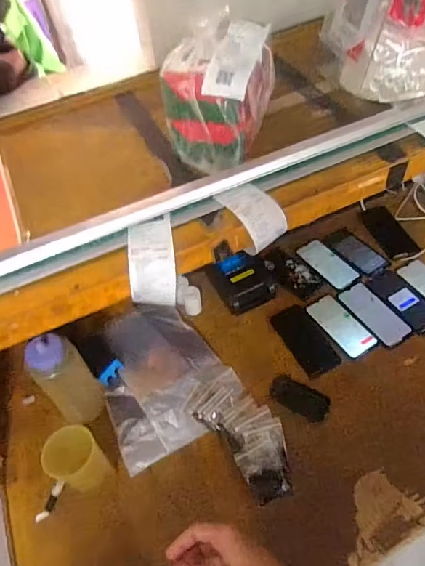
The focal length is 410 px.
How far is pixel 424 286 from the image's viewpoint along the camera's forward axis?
0.914m

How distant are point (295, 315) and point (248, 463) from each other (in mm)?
334

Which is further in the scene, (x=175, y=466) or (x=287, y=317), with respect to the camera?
(x=287, y=317)

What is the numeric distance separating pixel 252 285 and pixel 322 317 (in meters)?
0.170

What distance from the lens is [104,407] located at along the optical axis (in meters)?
0.830

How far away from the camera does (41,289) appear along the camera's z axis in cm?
50.7

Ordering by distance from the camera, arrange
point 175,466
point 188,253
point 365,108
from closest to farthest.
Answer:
point 188,253 < point 365,108 < point 175,466

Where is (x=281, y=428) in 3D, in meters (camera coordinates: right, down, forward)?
(0.122, 0.256, 0.723)

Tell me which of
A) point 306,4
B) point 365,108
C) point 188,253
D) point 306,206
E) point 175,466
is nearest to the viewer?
point 188,253

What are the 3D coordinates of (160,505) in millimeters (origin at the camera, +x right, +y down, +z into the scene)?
(-90, 392, 729)

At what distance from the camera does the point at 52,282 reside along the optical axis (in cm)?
51.2

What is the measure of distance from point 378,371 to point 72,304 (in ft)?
1.989

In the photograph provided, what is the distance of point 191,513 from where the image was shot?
72.6 cm

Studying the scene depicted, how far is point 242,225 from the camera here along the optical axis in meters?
0.541

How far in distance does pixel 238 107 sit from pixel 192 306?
1.565ft

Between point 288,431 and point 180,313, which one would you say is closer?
point 288,431

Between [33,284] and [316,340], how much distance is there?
22.83 inches

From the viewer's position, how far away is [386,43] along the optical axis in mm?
621

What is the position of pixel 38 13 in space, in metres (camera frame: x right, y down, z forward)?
(-0.879, -1.367, 2.136)

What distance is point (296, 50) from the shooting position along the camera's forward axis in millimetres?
761

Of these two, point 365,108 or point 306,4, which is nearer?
point 365,108

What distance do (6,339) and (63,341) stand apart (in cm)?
19.5

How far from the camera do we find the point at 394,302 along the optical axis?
0.896 metres
